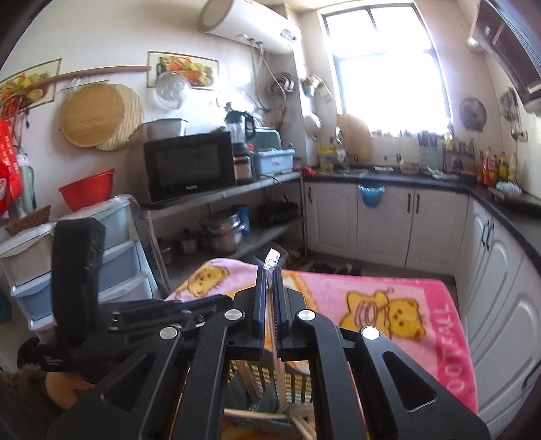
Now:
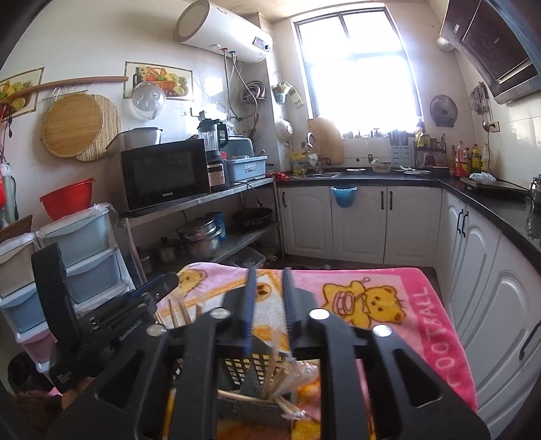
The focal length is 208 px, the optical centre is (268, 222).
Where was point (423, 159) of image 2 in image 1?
[451, 163]
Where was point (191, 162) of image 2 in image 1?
[216, 154]
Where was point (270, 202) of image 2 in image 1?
[296, 197]
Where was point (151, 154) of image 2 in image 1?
[175, 146]
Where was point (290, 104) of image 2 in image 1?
[319, 98]
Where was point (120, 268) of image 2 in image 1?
[140, 260]
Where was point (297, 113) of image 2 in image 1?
[325, 107]
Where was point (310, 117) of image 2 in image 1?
[339, 112]
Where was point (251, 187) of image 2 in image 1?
[278, 181]
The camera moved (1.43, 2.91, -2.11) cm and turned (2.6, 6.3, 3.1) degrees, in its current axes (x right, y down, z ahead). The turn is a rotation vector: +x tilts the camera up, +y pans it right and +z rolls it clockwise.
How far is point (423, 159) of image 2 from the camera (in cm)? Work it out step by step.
Same point in image 1: (451, 163)
Lens distortion: too large to triangulate
Depth ≈ 132.8 cm
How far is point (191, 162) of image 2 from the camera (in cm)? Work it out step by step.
Same point in image 1: (216, 154)
Lens distortion: too large to triangulate
Depth ≈ 85.5 cm
